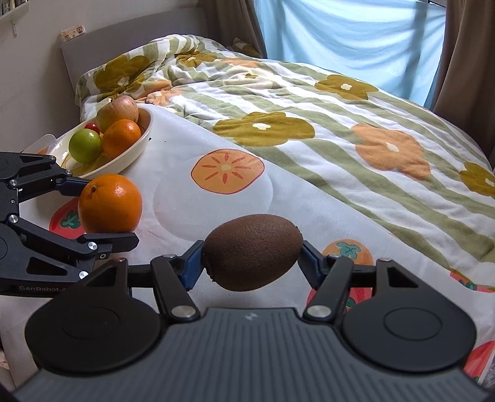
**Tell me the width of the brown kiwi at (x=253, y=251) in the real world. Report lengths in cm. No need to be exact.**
6 cm.

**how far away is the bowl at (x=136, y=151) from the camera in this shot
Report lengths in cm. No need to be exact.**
27 cm.

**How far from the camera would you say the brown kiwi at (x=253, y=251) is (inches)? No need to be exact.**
5 in.

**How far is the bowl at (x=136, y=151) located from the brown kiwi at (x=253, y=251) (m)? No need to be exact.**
0.23 m.

